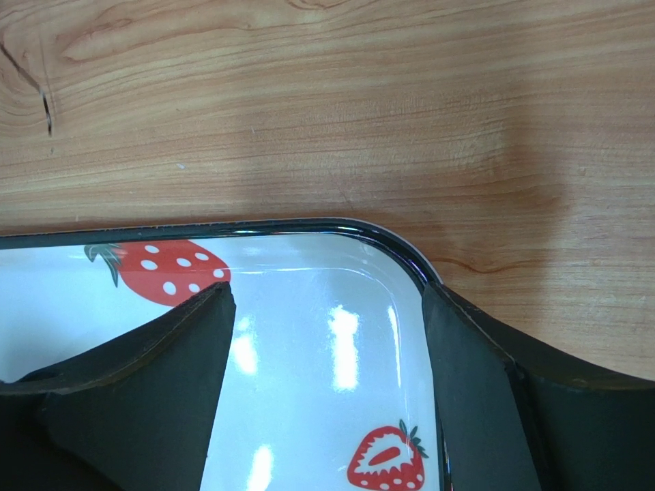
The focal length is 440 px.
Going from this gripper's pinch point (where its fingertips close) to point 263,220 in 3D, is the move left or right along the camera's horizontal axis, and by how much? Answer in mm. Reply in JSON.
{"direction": "left", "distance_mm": 26}

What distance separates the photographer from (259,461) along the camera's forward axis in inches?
8.47

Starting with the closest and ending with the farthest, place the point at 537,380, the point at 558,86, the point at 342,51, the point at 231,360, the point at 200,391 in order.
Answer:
the point at 537,380 → the point at 200,391 → the point at 558,86 → the point at 342,51 → the point at 231,360

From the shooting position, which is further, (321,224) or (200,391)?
(321,224)

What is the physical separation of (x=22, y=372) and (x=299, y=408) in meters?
0.187

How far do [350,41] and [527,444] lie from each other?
150 mm

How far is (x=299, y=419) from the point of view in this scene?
20.2 centimetres

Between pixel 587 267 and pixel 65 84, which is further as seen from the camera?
pixel 65 84

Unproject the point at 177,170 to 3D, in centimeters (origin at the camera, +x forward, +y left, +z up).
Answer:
(20.6, 7.1, 3.5)

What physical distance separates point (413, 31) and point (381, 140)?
0.040 metres

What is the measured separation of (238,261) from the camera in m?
0.195

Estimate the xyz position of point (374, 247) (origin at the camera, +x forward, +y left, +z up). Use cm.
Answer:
(16.1, -1.7, -0.1)

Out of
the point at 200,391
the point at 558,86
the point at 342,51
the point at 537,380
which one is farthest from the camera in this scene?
the point at 342,51

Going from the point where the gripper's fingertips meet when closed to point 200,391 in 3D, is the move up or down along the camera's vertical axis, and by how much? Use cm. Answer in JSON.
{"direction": "down", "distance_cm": 2.0}

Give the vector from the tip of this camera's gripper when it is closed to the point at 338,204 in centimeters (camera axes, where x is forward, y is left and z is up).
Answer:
(3.1, -0.5, 3.3)

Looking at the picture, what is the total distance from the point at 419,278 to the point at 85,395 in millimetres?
117

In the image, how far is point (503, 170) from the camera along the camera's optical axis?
0.514 feet

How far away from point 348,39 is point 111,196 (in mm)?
141

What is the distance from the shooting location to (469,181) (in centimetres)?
16.1

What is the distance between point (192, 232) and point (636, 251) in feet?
0.552

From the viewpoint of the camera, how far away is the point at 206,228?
7.38 inches

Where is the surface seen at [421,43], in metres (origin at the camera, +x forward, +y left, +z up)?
(0.159, -0.034, 0.074)

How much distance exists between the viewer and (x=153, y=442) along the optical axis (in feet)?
0.271

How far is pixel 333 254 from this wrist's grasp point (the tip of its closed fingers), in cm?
2.7

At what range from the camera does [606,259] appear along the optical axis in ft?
0.492

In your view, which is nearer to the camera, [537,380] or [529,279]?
[537,380]

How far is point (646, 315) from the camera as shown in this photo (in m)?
0.148
